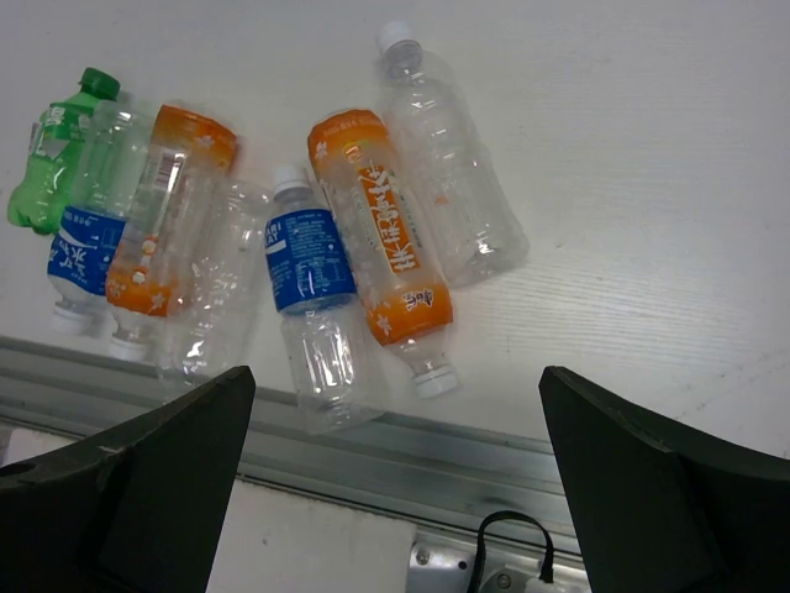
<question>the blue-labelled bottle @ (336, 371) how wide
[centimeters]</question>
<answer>It measures about 6.0 centimeters.</answer>
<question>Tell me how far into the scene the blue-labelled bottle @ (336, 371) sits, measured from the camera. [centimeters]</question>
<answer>I'd say 37.9 centimeters.</answer>
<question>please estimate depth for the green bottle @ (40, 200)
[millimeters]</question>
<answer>Around 421 millimeters.</answer>
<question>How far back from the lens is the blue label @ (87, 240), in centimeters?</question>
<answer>Maybe 39.6 centimeters.</answer>
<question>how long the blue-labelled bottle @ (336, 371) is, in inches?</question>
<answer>It's about 8.0 inches long.</answer>
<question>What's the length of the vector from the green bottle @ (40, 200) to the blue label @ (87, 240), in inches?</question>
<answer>I'd say 2.9 inches.</answer>
